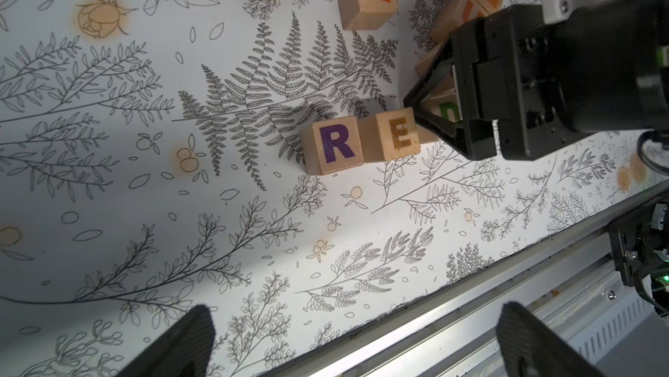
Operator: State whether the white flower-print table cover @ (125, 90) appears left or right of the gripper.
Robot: left
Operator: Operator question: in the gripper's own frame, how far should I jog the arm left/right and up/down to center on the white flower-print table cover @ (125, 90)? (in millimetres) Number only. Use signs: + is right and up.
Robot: -122, 42
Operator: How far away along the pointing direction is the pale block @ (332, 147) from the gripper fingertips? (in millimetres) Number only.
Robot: 93
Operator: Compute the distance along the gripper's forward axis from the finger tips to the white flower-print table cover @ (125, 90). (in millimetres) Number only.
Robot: 92
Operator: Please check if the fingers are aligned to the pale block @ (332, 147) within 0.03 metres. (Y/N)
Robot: Y
